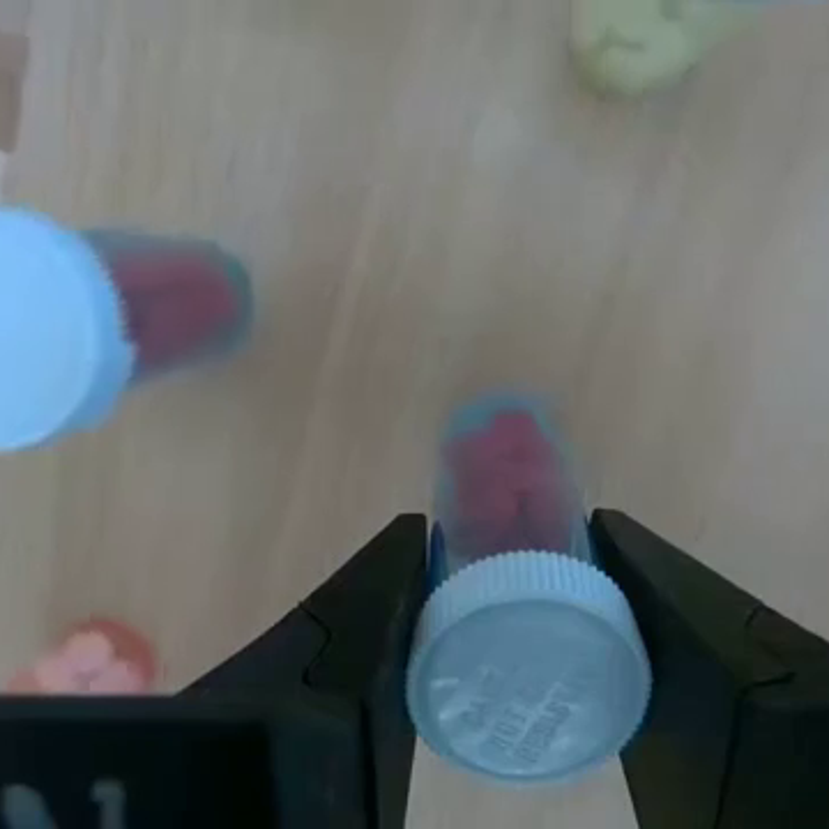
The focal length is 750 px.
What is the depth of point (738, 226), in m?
0.135
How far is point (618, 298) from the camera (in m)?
0.139
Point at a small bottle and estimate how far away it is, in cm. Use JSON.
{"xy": [24, 314], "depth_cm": 8.1}
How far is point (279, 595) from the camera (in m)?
0.158
